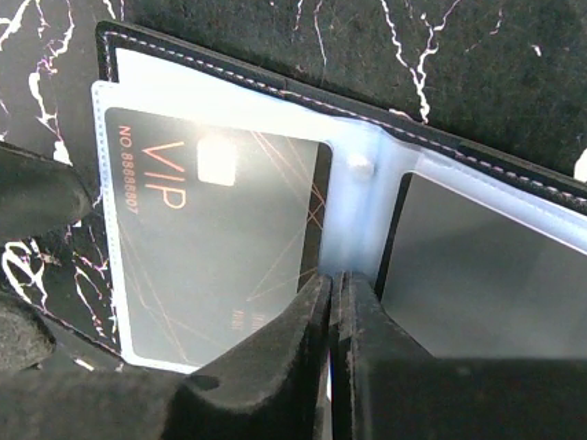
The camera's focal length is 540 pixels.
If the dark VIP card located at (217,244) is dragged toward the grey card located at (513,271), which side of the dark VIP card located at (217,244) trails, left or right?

Left.

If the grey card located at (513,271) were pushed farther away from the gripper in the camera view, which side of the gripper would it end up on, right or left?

Right.

